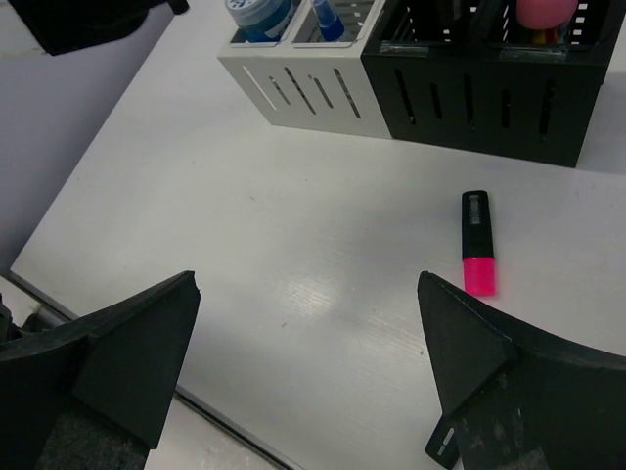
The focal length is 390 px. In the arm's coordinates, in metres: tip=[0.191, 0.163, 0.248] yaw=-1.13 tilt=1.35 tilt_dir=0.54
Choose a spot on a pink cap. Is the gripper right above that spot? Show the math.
Pink cap: at (479, 277)
Going straight down, the gripper lands at: (424, 361)
Gap right in the picture ≈ 0.058 m
Gap up in the picture ≈ 0.065 m
Picture right, in the arm's axes = (cos(yaw), sin(yaw)) = (cos(-1.13), sin(-1.13)) = (0.427, -0.904)
Picture up, in the arm's axes = (-sin(yaw), cos(yaw)) = (0.904, 0.427)
Move = gap right · picture right + gap up · picture up = 0.058 · (0.427, -0.904) + 0.065 · (0.904, 0.427) = (0.084, -0.025) m
Goal = tip + move = (0.191, 0.163) + (0.084, -0.025) = (0.275, 0.138) m
Length of the move = √(0.084² + (-0.025)²) = 0.088 m
Lined up (within 0.02 m)? 0.088 ≥ 0.02, so no
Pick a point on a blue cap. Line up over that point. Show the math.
Blue cap: at (328, 20)
Going straight down, the gripper lands at: (424, 361)
Gap right in the picture ≈ -0.032 m
Gap up in the picture ≈ 0.303 m
Picture right, in the arm's axes = (cos(yaw), sin(yaw)) = (cos(-1.13), sin(-1.13)) = (0.427, -0.904)
Picture up, in the arm's axes = (-sin(yaw), cos(yaw)) = (0.904, 0.427)
Move = gap right · picture right + gap up · picture up = -0.032 · (0.427, -0.904) + 0.303 · (0.904, 0.427) = (0.260, 0.158) m
Goal = tip + move = (0.191, 0.163) + (0.260, 0.158) = (0.451, 0.321) m
Length of the move = √(0.260² + 0.158²) = 0.304 m
Already lined up (within 0.02 m)? 0.304 ≥ 0.02, so no
